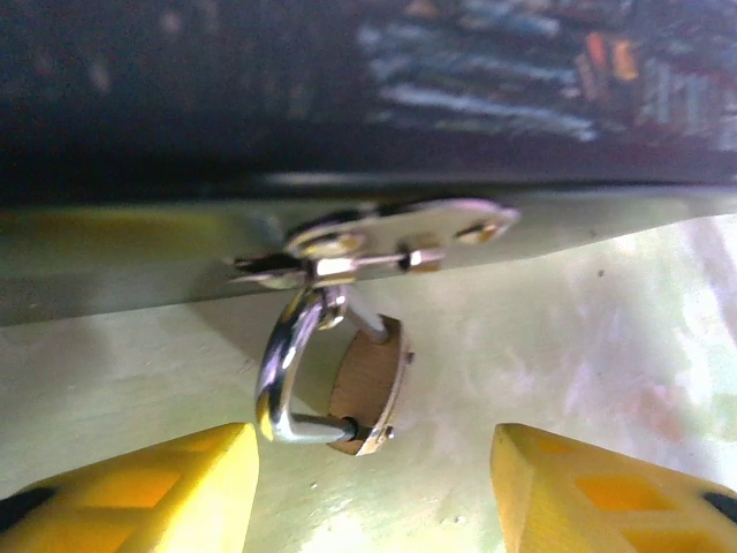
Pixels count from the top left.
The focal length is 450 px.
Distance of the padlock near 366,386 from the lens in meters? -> 0.111m, roughly.
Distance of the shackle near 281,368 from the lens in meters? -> 0.080m, roughly.
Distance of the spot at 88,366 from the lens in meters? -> 0.092m, roughly.
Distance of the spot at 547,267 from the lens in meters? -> 0.166m, roughly.
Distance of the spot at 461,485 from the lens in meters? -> 0.132m, roughly.
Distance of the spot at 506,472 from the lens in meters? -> 0.085m, roughly.
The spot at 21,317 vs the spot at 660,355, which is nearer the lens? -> the spot at 21,317
